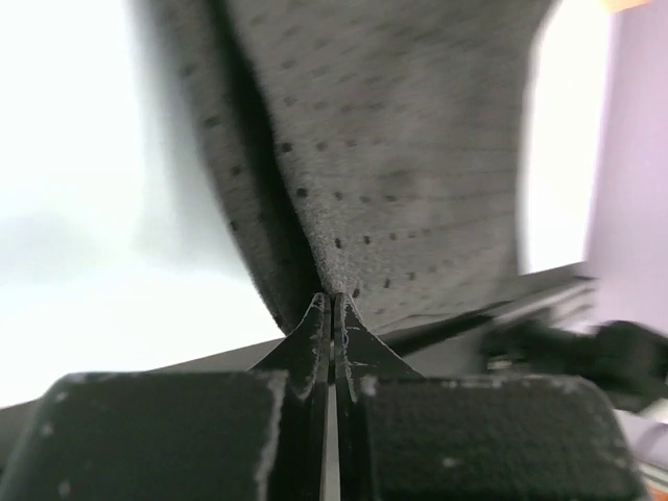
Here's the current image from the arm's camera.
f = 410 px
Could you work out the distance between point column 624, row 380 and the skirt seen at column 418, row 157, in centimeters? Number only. 31.0
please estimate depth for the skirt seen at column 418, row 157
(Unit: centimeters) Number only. 27.2
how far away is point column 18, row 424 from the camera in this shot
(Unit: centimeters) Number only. 15.6
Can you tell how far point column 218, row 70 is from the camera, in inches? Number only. 6.7
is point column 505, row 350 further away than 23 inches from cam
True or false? False.
